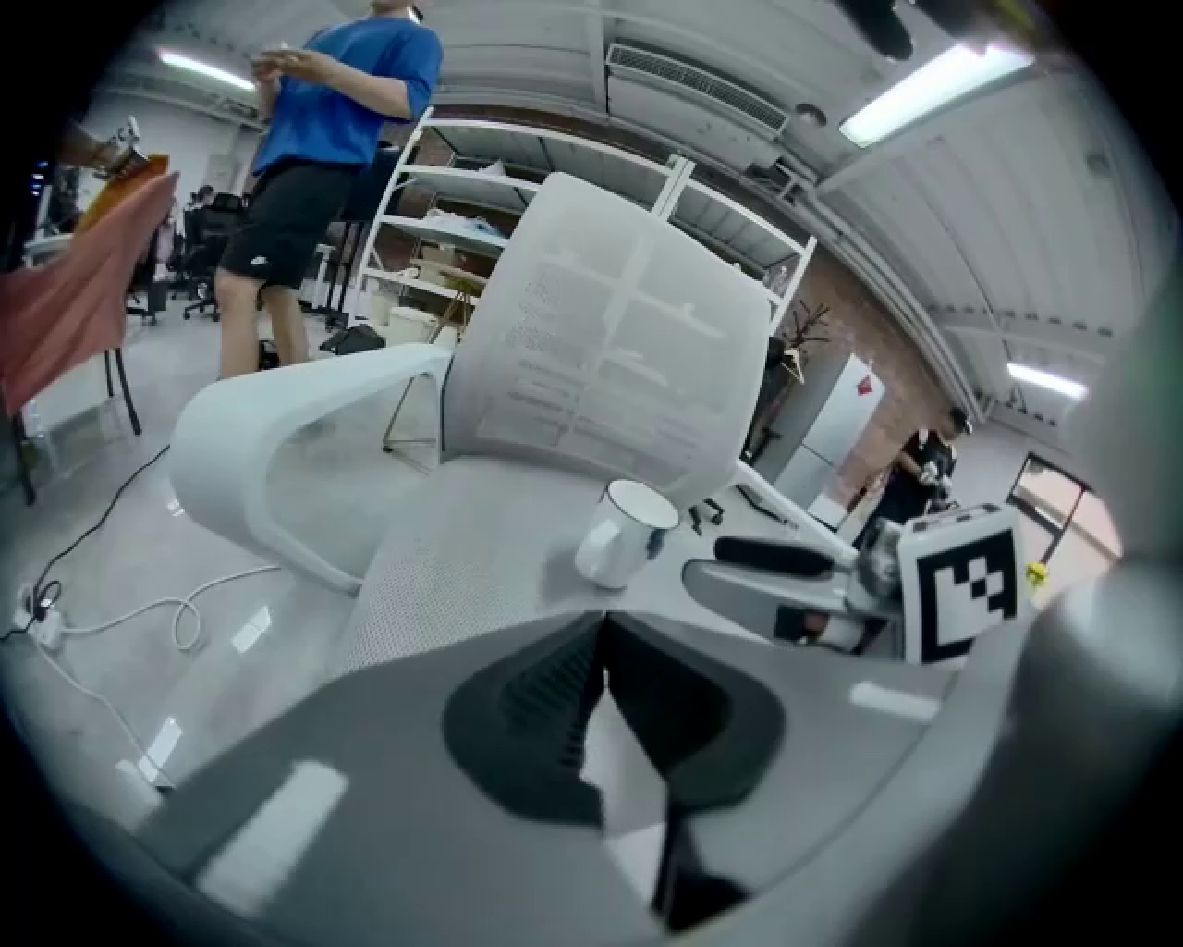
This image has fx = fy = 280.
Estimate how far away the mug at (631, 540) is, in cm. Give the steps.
Real span ~ 6.2 cm
Opposite edges: (592, 521), (656, 553)
Span in pixels = sqrt((656 - 592)**2 + (553 - 521)**2) = 72 px
Depth = focal length * real span / span in pixels = 280 * 6.2 / 72 = 24.1 cm
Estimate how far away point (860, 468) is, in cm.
234.5
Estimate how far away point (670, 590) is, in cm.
31.9
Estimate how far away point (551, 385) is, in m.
0.366
